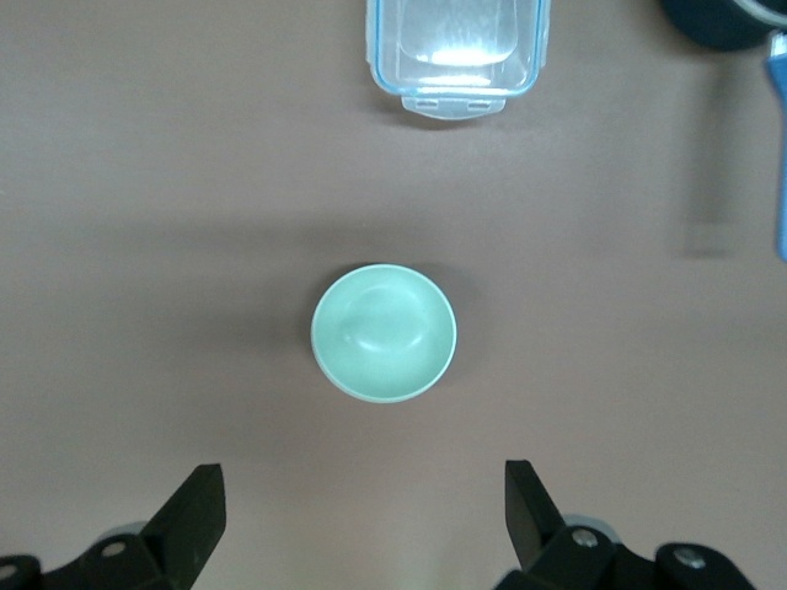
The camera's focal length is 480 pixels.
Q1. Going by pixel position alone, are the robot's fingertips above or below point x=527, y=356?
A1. Below.

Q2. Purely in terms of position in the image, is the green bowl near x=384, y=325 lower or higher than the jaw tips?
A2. Higher.

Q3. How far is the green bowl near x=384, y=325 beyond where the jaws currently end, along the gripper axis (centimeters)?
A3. 31.7 cm forward.

